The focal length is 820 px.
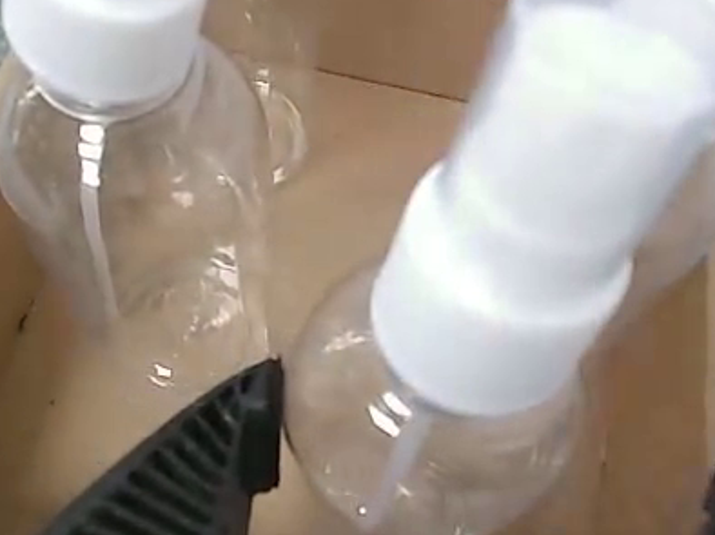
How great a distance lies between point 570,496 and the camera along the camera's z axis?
0.645 ft

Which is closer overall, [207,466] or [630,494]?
[207,466]

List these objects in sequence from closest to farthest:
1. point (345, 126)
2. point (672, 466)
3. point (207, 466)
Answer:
point (207, 466) < point (672, 466) < point (345, 126)

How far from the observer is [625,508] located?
180 mm

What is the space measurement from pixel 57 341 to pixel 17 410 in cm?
1.8

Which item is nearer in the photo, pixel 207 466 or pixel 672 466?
pixel 207 466

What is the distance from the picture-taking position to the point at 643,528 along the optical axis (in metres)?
0.17

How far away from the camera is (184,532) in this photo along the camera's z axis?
0.09 metres

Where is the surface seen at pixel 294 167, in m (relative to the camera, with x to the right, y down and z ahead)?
(-0.018, -0.028, 0.232)

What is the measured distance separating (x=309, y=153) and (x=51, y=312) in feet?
0.27

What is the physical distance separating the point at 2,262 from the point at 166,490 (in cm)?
10.7

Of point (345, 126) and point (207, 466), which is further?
point (345, 126)

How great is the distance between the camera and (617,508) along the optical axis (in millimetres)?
183

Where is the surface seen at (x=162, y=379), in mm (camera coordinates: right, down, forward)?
(-47, 27, 201)

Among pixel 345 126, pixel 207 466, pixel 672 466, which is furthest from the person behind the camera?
pixel 345 126

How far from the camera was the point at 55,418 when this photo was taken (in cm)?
19.6

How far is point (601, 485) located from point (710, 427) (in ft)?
0.16

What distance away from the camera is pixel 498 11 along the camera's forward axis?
0.696 ft

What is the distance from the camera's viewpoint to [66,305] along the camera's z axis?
0.21m

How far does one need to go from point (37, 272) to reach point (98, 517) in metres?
0.12

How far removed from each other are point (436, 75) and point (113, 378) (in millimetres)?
123

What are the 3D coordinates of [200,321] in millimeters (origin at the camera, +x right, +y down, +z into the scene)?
(-40, 14, 208)

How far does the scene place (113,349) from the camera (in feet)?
0.67
